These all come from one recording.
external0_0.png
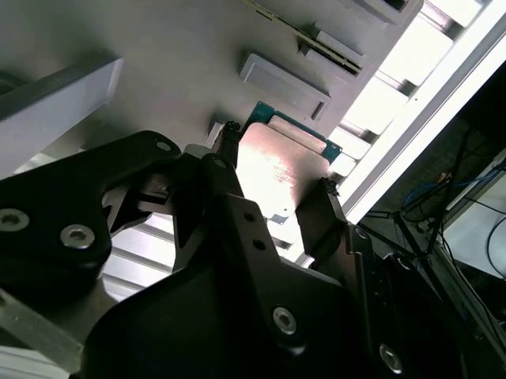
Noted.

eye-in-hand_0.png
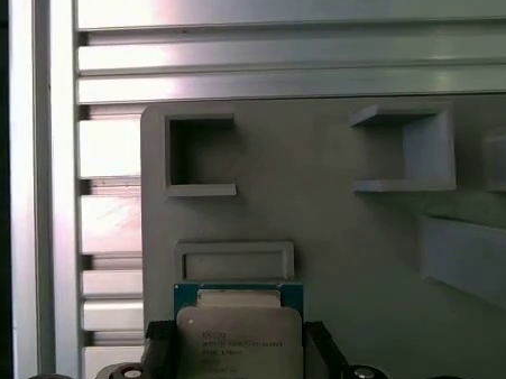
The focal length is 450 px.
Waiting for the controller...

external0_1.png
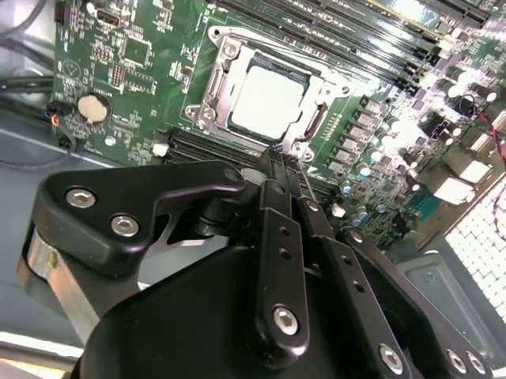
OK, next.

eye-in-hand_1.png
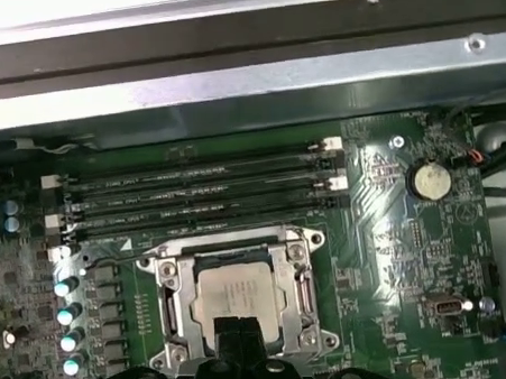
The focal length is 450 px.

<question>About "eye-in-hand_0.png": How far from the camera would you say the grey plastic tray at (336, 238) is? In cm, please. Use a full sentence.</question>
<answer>The depth of the grey plastic tray at (336, 238) is 23.3 cm.</answer>
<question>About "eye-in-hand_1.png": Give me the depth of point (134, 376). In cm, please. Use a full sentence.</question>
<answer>Seen from the camera, point (134, 376) lies at a depth of 10.9 cm.</answer>
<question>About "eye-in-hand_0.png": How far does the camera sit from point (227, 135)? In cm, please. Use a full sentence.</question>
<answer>The image puts point (227, 135) at a depth of 22.8 cm.</answer>
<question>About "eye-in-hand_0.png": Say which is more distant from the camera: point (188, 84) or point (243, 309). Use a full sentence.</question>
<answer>Checking point (188, 84) against point (243, 309), the farther from the camera turns out to be point (188, 84).</answer>
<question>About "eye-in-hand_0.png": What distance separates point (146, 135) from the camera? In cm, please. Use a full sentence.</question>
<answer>Looking through the camera, point (146, 135) is about 22.6 cm away.</answer>
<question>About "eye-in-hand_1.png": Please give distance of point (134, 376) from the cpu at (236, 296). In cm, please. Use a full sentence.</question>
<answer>The distance separating point (134, 376) and the cpu at (236, 296) is roughly 13.0 cm.</answer>
